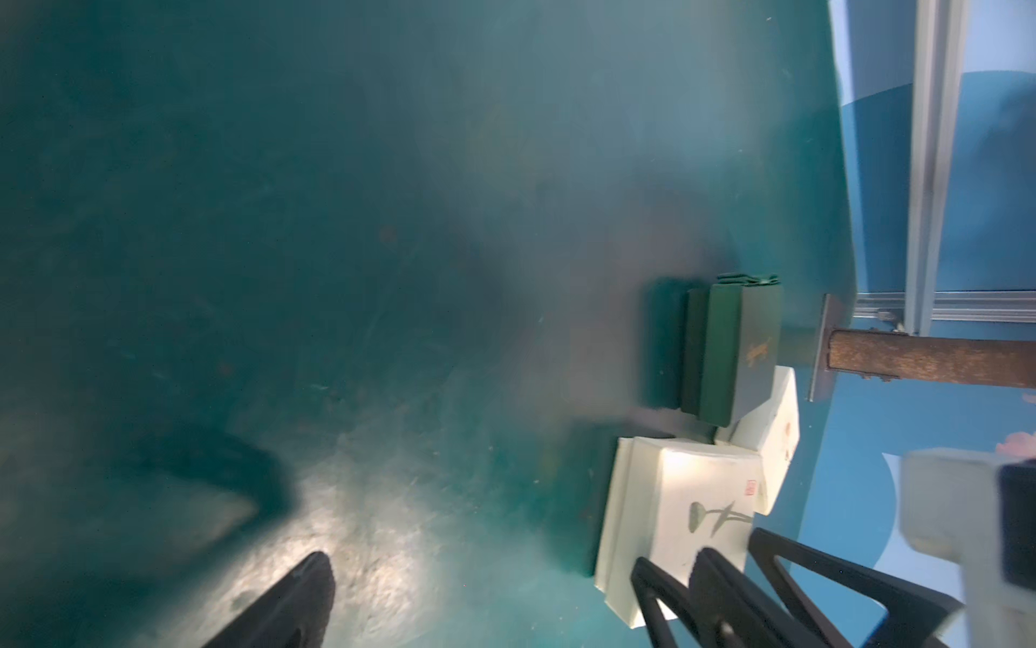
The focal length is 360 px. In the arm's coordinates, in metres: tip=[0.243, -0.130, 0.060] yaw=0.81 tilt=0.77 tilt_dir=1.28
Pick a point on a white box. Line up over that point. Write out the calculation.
White box: pixel (681, 493)
Where the gripper would land: (424, 478)
Error right in the picture ≈ 0.124 m
Error up in the picture ≈ -0.036 m
Picture right, in the arm's axes = (cos(yaw), sin(yaw)) = (cos(0.81), sin(0.81)) = (0.689, 0.724)
Picture up, in the arm's axes = (-sin(yaw), cos(yaw)) = (-0.724, 0.689)
Move = error right × picture right + error up × picture up = 0.124 × (0.689, 0.724) + (-0.036) × (-0.724, 0.689) = (0.111, 0.065) m
New position = tip + move = (0.243, -0.130) + (0.111, 0.065) = (0.354, -0.065) m
Distance to move = √(0.111² + 0.065²) = 0.129 m
Lined up before the move (within 0.02 m)? 0.129 ≥ 0.02, so no
